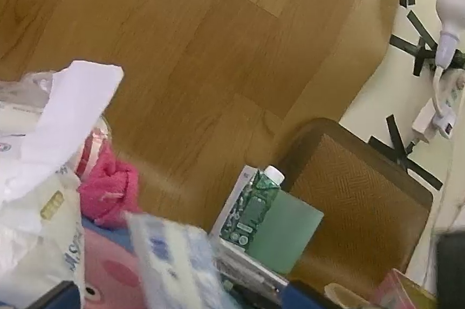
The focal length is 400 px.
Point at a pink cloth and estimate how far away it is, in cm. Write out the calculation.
Location: (109, 189)
Edges: (95, 223), (127, 164)
Size in the image = sqrt((127 - 95)^2 + (223 - 164)^2) = 67 px
Real size ≈ 6.4 cm
Depth = focal length * real size / size in the image = 400 * 6.4 / 67 = 38.2 cm
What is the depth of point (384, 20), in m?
0.53
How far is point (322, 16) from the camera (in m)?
0.51
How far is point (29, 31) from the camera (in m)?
0.45
